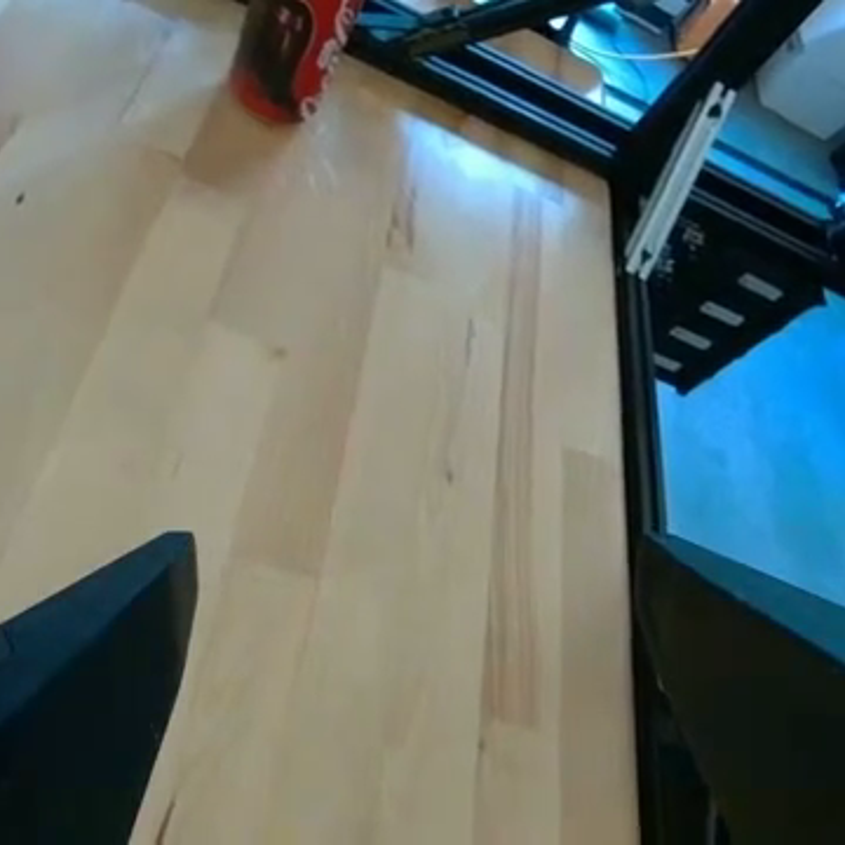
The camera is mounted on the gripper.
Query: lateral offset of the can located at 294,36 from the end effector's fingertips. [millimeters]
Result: It comes to 43 mm left.
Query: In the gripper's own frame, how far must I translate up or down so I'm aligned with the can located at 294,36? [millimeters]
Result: You'd move 125 mm up.
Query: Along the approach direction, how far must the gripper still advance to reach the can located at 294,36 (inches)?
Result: 16.8 in in the pointing direction.
